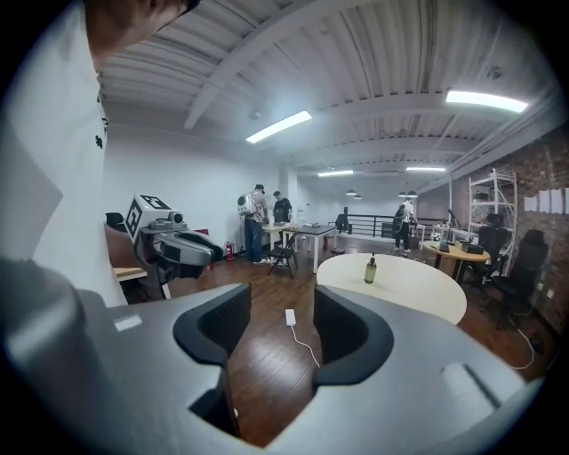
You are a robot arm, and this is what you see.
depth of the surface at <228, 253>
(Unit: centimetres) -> 261.0 cm
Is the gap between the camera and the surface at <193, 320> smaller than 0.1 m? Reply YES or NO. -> YES
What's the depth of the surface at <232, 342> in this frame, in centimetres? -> 6.6 cm
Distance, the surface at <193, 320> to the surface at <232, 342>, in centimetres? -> 4.4 cm
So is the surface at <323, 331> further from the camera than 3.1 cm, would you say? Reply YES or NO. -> YES
